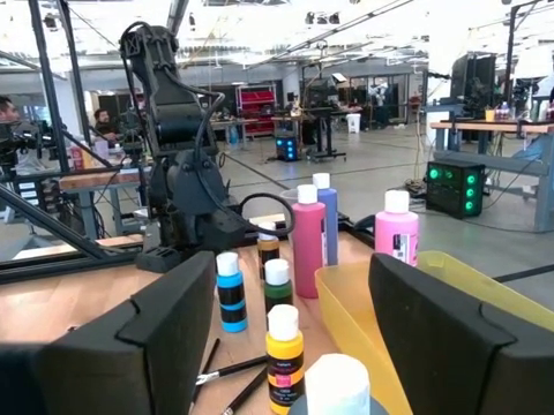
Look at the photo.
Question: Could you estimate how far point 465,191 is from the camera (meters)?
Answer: 3.426 m

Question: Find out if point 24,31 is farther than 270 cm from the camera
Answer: yes

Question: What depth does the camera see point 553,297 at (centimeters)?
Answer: 208.0 cm

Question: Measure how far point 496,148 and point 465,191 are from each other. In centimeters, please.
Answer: 74.8 cm

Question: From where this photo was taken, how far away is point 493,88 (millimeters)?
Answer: 3492 mm

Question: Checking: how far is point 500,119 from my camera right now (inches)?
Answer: 131.0 in

